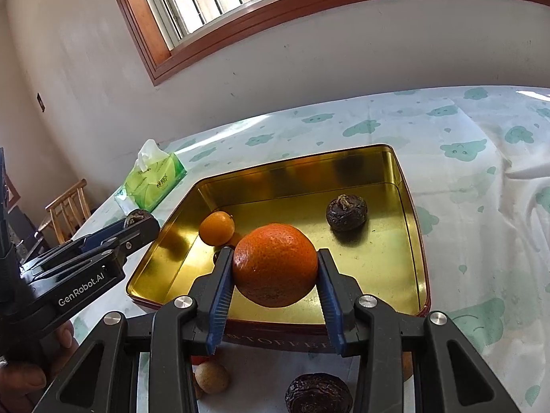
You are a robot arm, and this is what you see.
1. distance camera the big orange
98 mm
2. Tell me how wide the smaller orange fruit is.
37 mm
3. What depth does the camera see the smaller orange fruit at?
248 mm
